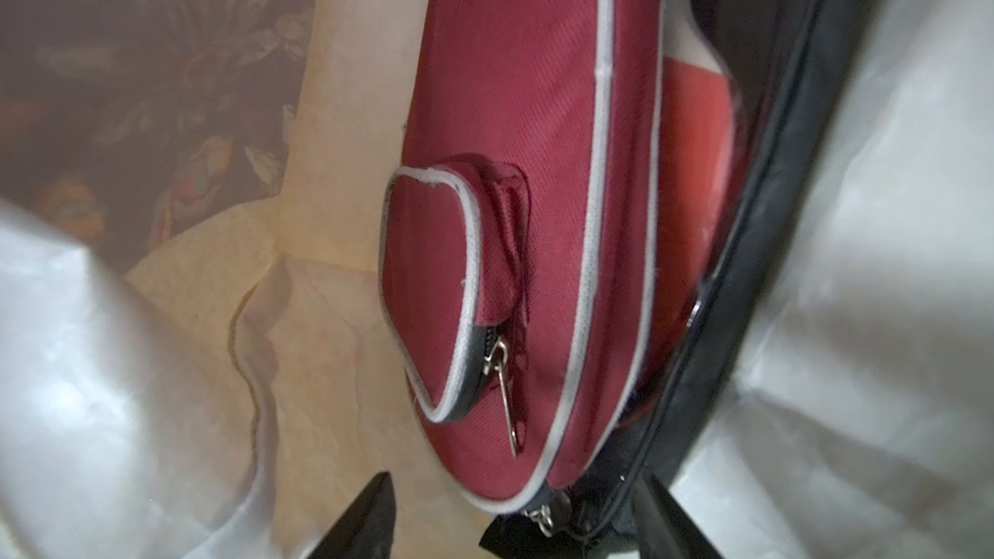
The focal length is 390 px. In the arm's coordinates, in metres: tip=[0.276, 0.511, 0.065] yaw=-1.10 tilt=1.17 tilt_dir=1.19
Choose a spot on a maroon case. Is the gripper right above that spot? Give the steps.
Maroon case: at (521, 166)
Going straight down, the gripper lands at: (649, 478)
Offset right in the image ≈ 0.004 m
Offset up in the image ≈ 0.081 m
Image right, in the arm's axes = (cos(yaw), sin(yaw)) = (cos(-1.10), sin(-1.10)) = (0.454, -0.891)
Image up, in the arm's axes = (-sin(yaw), cos(yaw)) = (0.891, 0.454)
Move = offset right × image right + offset up × image up = 0.004 × (0.454, -0.891) + 0.081 × (0.891, 0.454) = (0.074, 0.033) m
Goal = tip + move = (0.276, 0.511) + (0.074, 0.033) = (0.350, 0.544) m
Length of the move = √(0.074² + 0.033²) = 0.081 m
Lined up (within 0.02 m)? 0.081 ≥ 0.02, so no
